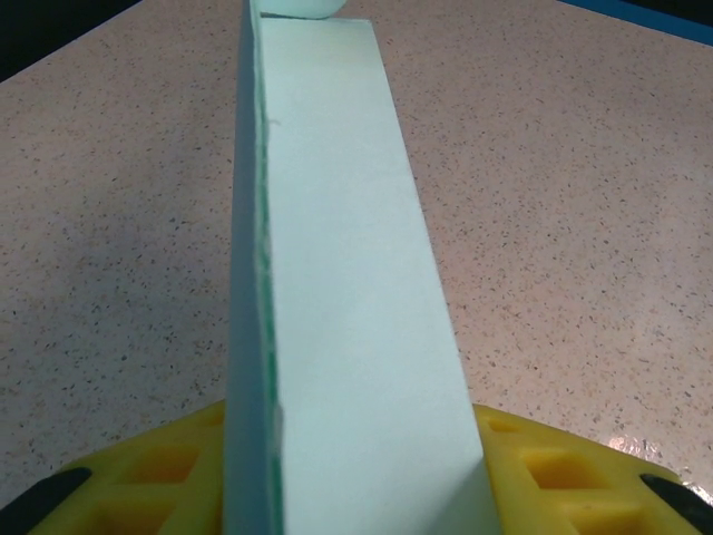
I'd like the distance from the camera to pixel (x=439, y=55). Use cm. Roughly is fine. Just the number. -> 46
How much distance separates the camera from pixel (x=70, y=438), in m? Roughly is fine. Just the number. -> 0.25
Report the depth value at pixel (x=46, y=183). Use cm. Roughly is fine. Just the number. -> 35
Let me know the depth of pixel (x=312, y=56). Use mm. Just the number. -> 100
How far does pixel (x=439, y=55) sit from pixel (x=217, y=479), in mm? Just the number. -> 484
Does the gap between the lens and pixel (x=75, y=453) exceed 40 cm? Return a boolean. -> false
